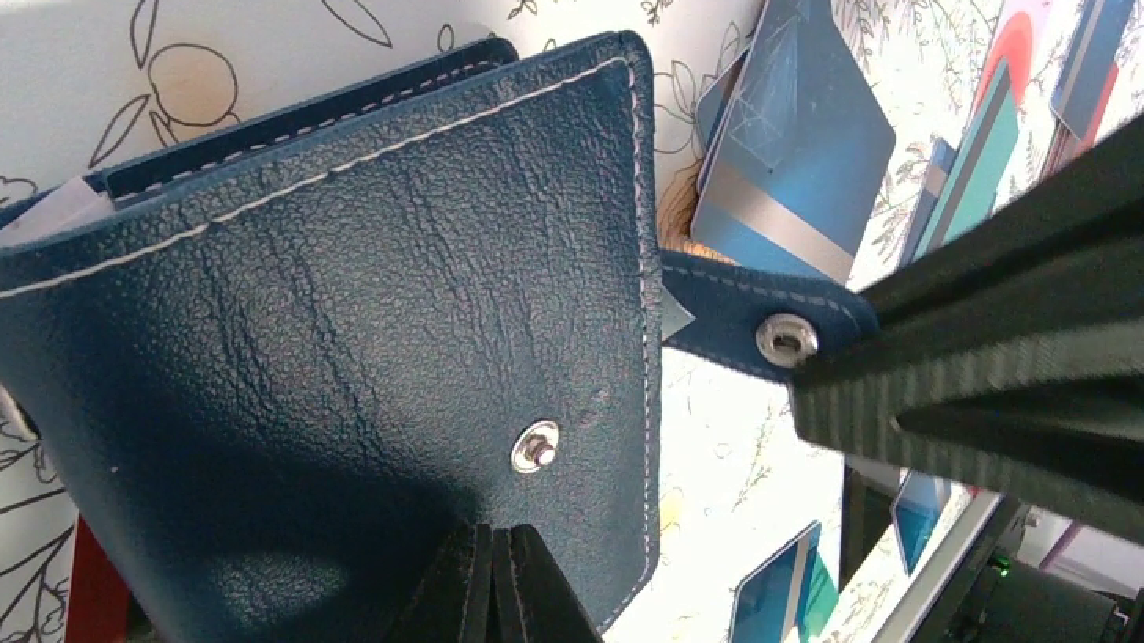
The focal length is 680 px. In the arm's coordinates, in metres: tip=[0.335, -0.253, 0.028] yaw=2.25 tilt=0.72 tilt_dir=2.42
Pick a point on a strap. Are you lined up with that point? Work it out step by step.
Strap: pixel (755, 324)
Where the gripper would land, going straight down: (409, 496)
Offset right in the picture ≈ 0.050 m
Offset up in the picture ≈ 0.025 m
Picture right, in the arm's axes = (cos(yaw), sin(yaw)) = (cos(2.25), sin(2.25)) = (-0.628, 0.778)
Picture up, in the arm's axes = (-sin(yaw), cos(yaw)) = (-0.778, -0.628)
Move = offset right × picture right + offset up × picture up = 0.050 × (-0.628, 0.778) + 0.025 × (-0.778, -0.628) = (-0.051, 0.023) m
Target = tip + move = (0.335, -0.253) + (-0.051, 0.023) = (0.284, -0.230) m
Length of the move = √((-0.051)² + 0.023²) = 0.056 m
Lined up (within 0.02 m)? 0.056 ≥ 0.02, so no
